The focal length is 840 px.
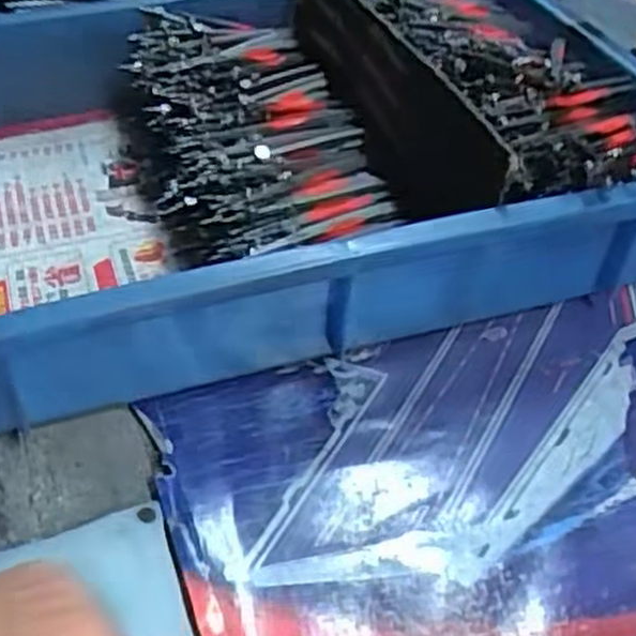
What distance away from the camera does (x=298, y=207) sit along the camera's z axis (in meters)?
0.423

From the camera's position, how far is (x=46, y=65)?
539mm

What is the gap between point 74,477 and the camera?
366 mm

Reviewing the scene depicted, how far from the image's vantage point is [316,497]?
0.364 meters

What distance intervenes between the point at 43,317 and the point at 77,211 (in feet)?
0.616

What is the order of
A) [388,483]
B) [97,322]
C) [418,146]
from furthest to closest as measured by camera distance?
1. [418,146]
2. [388,483]
3. [97,322]

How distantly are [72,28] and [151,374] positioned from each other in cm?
26.4

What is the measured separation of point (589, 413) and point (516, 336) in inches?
2.15

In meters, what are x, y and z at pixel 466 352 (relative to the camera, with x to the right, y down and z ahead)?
(0.073, 0.017, 0.429)

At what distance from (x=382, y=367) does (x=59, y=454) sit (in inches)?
6.34

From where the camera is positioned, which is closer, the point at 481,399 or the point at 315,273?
the point at 315,273

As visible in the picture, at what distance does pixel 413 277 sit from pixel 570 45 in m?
0.210

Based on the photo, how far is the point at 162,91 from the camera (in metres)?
0.506

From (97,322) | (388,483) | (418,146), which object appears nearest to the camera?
(97,322)

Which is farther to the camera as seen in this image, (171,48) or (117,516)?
(171,48)

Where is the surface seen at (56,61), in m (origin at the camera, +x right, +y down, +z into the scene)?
(-0.172, -0.169, 0.534)

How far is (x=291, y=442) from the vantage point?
0.383 meters

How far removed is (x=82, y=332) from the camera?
13.07 inches

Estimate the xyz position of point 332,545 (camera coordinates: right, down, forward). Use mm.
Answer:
(5, 93, 349)

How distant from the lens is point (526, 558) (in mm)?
350

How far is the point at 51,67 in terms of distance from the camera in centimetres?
53.9

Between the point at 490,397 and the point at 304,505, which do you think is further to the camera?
the point at 490,397

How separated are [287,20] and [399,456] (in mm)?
326
